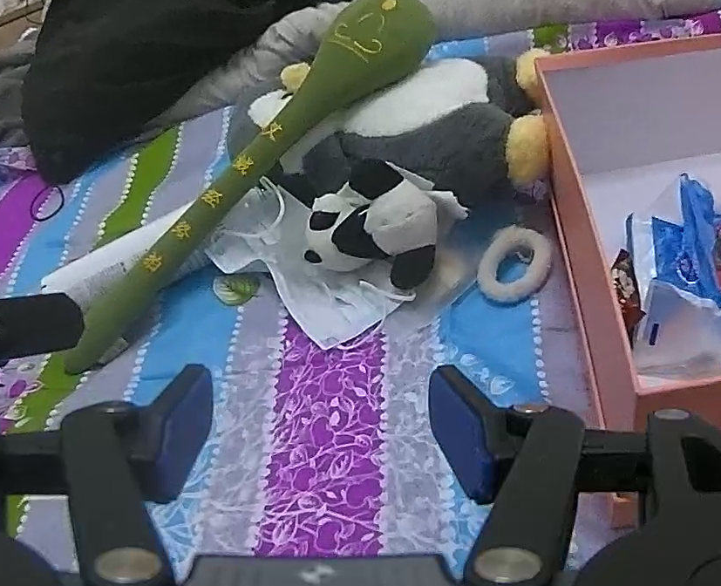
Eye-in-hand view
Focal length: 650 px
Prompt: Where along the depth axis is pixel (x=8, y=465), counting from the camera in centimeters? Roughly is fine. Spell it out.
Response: eight centimetres

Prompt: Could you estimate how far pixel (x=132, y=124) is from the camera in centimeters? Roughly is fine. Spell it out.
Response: seventy-six centimetres

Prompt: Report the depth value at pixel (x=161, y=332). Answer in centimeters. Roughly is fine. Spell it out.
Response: fifty-three centimetres

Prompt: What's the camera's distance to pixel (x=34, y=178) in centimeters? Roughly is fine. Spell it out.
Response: seventy-nine centimetres

